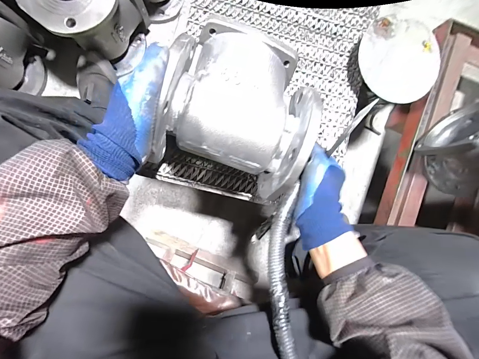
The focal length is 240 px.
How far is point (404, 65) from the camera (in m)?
0.449
